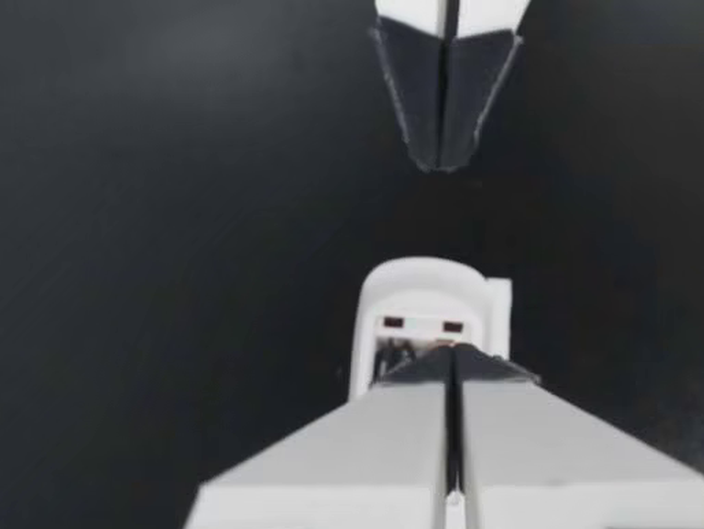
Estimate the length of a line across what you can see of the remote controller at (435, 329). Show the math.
Real span ~ 5.7 cm
Edge pixels: (355, 326), (510, 333)
Span in pixels = sqrt((510 - 355)**2 + (333 - 326)**2) = 155 px
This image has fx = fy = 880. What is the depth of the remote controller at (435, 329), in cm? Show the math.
Distance from the camera = focal length * real span / span in pixels = 880 * 5.7 / 155 = 32.4 cm
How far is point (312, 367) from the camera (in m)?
0.312
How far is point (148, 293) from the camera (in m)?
0.321
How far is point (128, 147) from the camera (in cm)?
34.2
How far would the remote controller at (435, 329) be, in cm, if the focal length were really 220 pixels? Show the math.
Distance from the camera = focal length * real span / span in pixels = 220 * 5.7 / 155 = 8.1 cm
